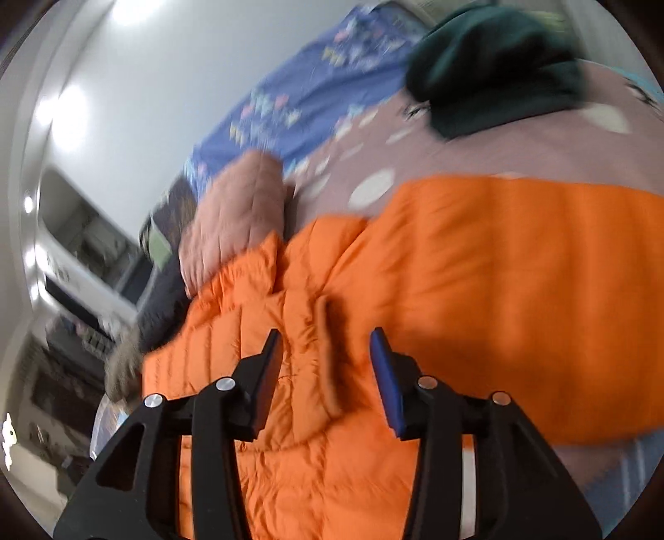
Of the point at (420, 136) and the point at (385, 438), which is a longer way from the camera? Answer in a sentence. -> Measured from the camera, the farther of the point at (420, 136) and the point at (385, 438) is the point at (420, 136).
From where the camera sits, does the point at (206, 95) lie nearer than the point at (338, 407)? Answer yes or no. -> No
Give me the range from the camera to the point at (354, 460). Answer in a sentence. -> The distance between the lens and the point at (354, 460) is 118 mm.
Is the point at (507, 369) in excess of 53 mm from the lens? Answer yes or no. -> Yes
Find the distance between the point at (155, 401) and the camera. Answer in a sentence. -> The point at (155, 401) has a depth from the camera of 61 mm.
